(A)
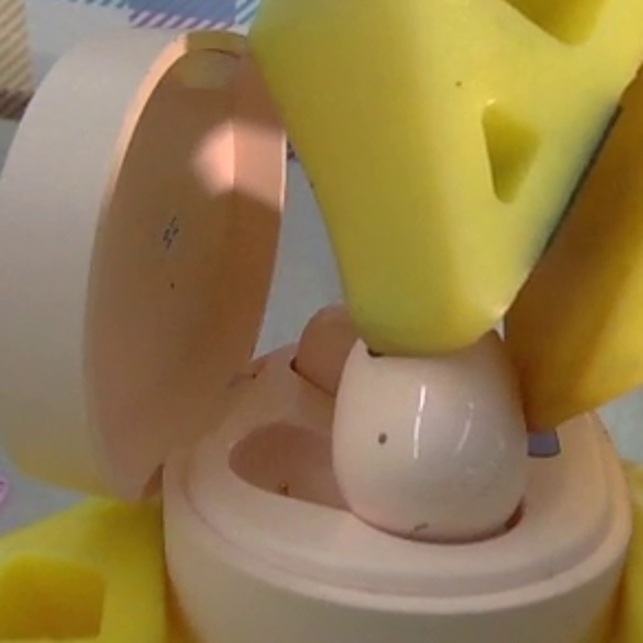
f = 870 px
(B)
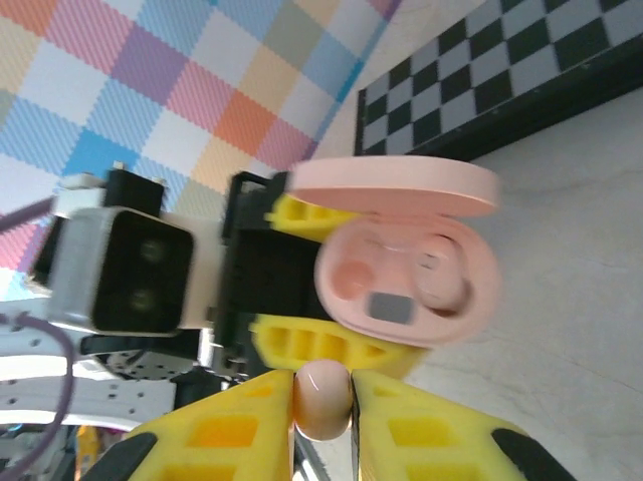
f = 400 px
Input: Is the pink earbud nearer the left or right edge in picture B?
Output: Right
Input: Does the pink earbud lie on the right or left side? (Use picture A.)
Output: Right
